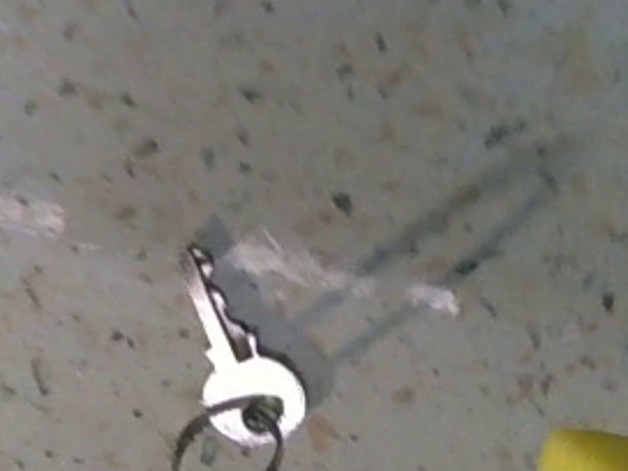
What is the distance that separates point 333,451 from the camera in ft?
0.428

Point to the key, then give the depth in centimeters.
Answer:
(232, 359), 12.5 centimeters

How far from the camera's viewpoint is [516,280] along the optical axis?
0.117 m

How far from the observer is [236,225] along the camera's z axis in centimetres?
11.8

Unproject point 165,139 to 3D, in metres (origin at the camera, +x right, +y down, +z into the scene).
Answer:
(-0.019, -0.012, 0.114)

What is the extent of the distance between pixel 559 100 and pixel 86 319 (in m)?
0.069

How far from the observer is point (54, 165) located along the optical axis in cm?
11.7

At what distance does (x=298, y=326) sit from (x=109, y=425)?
1.32 inches

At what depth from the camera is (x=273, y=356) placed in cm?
12.5

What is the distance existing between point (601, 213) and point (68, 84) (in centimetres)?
6.7

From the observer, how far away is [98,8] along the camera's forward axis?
10.7 centimetres

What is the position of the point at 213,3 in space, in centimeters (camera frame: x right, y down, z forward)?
(-1.2, -2.8, 10.6)

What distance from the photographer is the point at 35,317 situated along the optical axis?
12.7 cm

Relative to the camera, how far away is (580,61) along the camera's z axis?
0.345ft

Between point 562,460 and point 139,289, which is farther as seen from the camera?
point 139,289

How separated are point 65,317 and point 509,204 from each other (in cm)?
6.2
